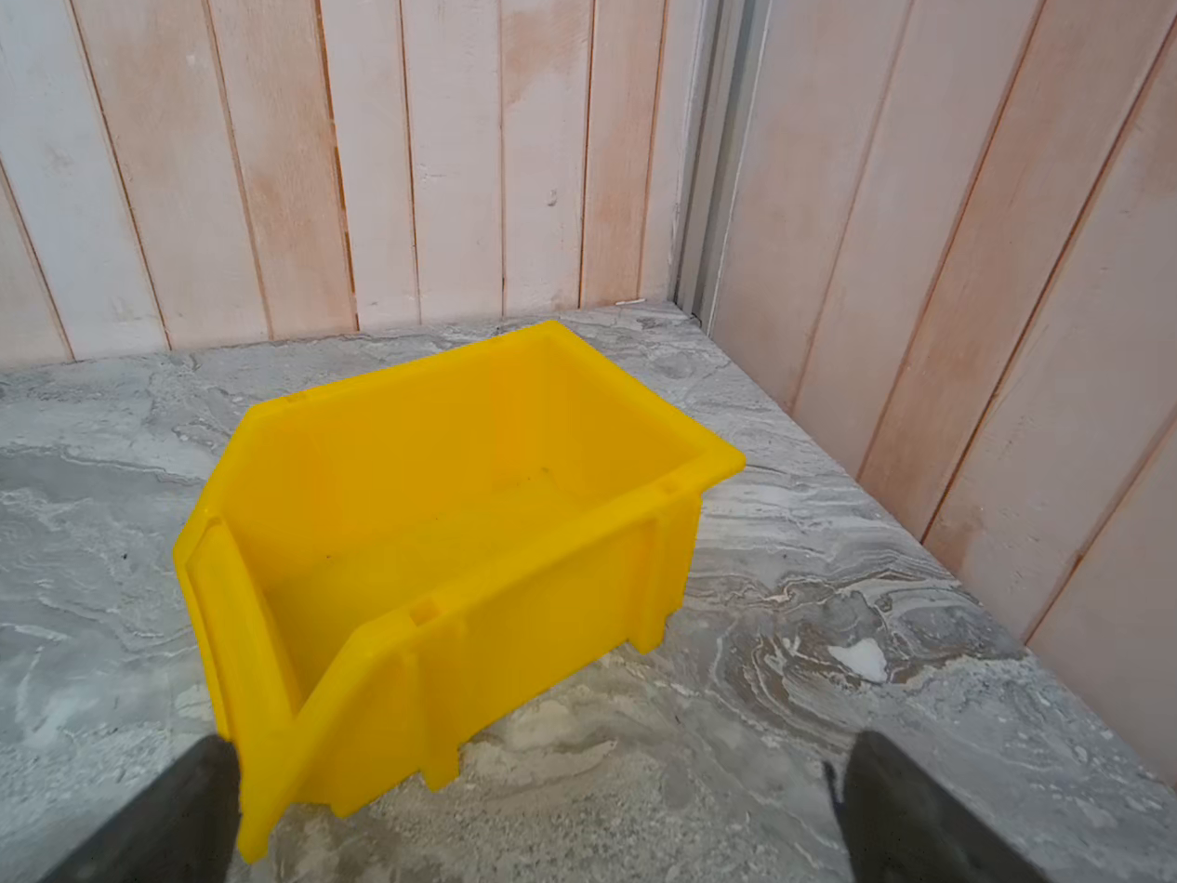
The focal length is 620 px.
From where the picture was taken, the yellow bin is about 29.7 centimetres away.
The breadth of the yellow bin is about 13.1 centimetres.
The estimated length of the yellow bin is 18.6 centimetres.
